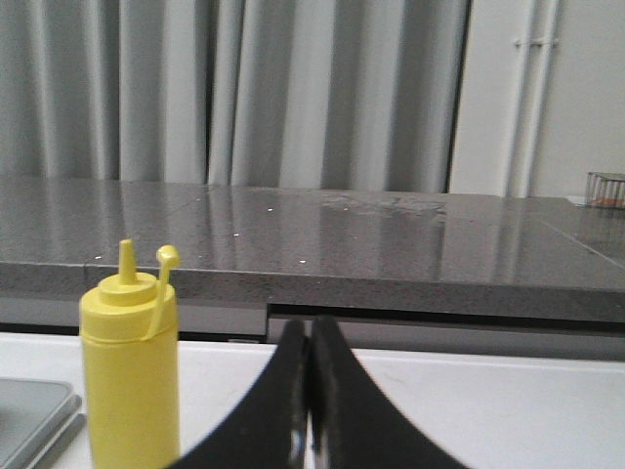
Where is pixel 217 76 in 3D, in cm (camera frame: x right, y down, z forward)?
(-22.0, -34.9, 115.0)

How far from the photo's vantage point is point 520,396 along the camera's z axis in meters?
0.512

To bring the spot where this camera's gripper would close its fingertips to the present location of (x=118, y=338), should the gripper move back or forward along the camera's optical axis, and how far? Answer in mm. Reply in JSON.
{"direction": "forward", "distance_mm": 194}

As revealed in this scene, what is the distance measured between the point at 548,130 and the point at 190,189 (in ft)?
2.747

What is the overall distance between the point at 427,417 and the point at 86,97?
43.77 inches

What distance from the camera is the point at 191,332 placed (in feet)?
2.049

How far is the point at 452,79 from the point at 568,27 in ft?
0.860

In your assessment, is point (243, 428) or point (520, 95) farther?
point (520, 95)

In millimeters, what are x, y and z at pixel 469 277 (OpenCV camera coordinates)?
(195, 67, 588)

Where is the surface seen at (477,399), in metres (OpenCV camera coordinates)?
(0.175, 0.183, 0.505)

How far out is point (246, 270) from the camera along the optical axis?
23.40 inches

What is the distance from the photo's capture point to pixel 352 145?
3.985ft

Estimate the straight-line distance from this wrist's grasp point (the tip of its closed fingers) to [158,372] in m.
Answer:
0.245

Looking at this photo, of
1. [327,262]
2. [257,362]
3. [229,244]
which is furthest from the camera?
[229,244]

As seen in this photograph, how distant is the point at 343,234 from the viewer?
0.768 metres

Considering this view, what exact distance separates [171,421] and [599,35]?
1.167m

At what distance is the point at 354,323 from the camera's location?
60.5cm

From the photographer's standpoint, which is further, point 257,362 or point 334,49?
point 334,49

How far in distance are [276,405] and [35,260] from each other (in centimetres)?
64.3

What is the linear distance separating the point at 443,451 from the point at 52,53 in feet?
4.392

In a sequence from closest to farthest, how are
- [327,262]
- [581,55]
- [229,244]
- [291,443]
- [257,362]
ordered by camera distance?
[291,443]
[257,362]
[327,262]
[229,244]
[581,55]

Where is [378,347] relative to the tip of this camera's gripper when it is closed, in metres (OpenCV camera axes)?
(0.084, 0.125, 0.493)

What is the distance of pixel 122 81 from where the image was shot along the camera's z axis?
45.57 inches

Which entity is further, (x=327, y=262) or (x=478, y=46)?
(x=478, y=46)

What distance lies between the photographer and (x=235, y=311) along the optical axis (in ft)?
2.004

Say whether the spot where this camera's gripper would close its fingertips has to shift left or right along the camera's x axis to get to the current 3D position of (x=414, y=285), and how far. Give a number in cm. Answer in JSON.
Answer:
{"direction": "right", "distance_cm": 12.2}

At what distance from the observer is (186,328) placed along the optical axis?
62.3 cm
